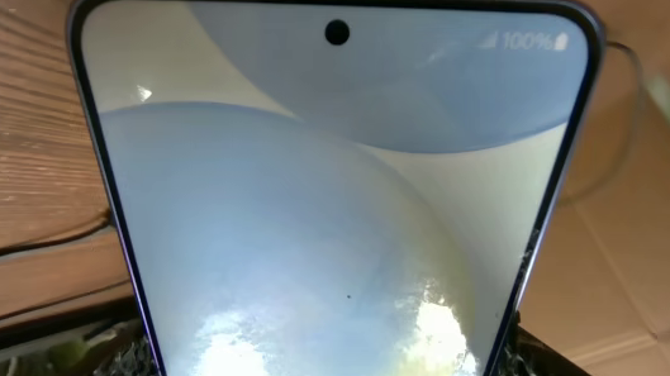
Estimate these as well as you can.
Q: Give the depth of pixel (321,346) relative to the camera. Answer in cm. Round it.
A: 8 cm
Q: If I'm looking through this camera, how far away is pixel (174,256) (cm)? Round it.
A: 7 cm
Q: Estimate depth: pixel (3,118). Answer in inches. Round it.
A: 5 in
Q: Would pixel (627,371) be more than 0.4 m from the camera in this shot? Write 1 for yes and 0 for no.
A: 1
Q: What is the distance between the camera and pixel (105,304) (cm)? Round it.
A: 44 cm
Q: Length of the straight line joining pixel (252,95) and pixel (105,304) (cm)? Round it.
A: 47 cm
